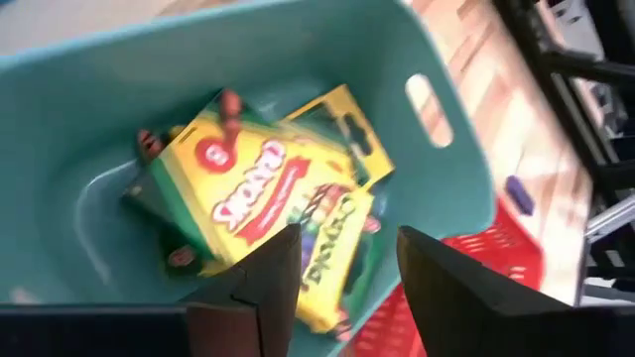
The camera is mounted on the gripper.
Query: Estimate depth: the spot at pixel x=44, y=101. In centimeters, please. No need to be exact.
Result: 9 cm
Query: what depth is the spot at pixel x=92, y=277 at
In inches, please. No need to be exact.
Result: 5 in
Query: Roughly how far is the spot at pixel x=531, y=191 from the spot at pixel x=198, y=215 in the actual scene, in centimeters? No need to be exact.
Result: 38 cm
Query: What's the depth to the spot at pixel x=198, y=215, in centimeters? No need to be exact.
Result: 13 cm
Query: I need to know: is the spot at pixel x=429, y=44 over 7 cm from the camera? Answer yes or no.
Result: Yes
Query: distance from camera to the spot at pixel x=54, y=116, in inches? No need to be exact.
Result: 4 in
